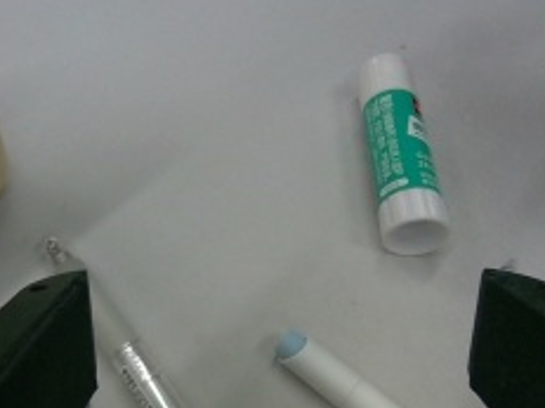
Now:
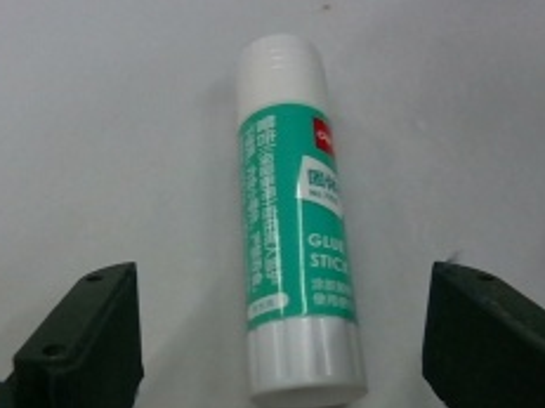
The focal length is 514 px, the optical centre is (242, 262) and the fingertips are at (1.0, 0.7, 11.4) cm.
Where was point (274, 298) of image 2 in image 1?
[399, 180]
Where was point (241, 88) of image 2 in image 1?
[363, 83]
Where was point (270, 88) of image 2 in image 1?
[383, 82]
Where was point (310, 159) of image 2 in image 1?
[413, 117]
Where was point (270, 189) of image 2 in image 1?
[391, 130]
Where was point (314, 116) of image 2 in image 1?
[413, 97]
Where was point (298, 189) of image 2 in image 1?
[409, 130]
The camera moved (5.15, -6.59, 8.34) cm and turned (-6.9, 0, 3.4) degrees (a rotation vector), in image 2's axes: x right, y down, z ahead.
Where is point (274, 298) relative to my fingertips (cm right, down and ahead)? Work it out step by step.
Match in image 1: (399, 180)
Lens distortion: small
Without the rotation = (399, 180) rotated by (6.9, 0, -3.4) degrees = (396, 105)
Disparity in y = 105 - 298 = -193 px
Pixels from centre = 105 - 262 = -157 px
Depth = (focal length × move down - pixels from centre × move ahead) / disparity = (514 × (-6.59) - (-157) × 8.34) / (-193) = (-3387.26 - (-1309.38)) / (-193) = -2077.88 / (-193) = 10.8 cm
Right of the camera = (x - centre x) × depth / focal length = (274 - 242) × 10.8 / 514 = 0.7 cm
Down from the camera = (y - centre y) × depth / focal length = (298 - 262) × 10.8 / 514 = 0.8 cm
Offset = (right, down, depth) - fingertips = (0.7, 0.8, 10.8) - (1.0, 0.7, 11.4) = (-0.3, 0.1, -0.6) cm
Between the fingers? yes
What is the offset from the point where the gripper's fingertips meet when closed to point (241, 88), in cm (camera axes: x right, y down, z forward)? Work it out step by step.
Match in image 1: (363, 83)
Lens distortion: small
Without the rotation = (363, 83) rotated by (6.9, 0, -3.4) degrees = (356, 3)
Disparity in x = 356 - 241 = 115 px
Pixels from centre = 356 - 242 = 114 px
Depth = (focal length × move right - pixels from centre × move ahead) / disparity = (514 × 5.15 - 114 × 8.34) / 115 = (2647.1 - 950.76) / 115 = 1696.34 / 115 = 14.8 cm
Right of the camera = (x - centre x) × depth / focal length = (241 - 242) × 14.8 / 514 = 0.0 cm
Down from the camera = (y - centre y) × depth / focal length = (88 - 262) × 14.8 / 514 = -5.0 cm
Offset = (right, down, depth) - fingertips = (0.0, -5.0, 14.8) - (1.0, 0.7, 11.4) = (-1.0, -5.7, 3.4) cm
Between the fingers? no
